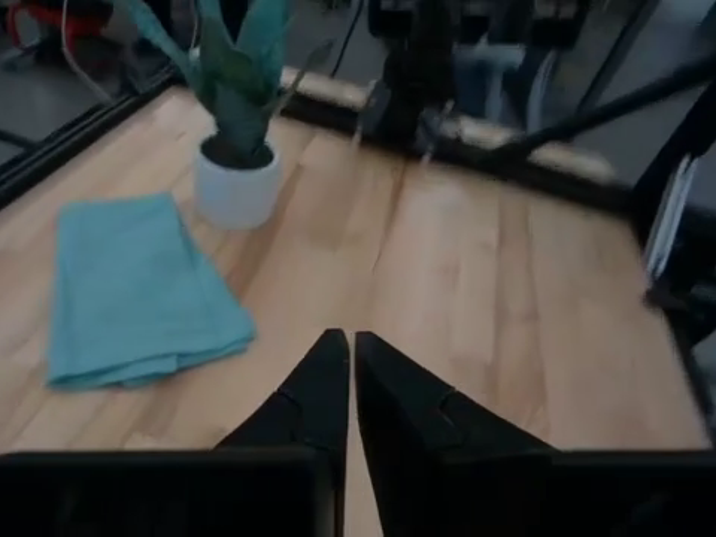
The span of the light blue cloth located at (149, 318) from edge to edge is 5.9 in.
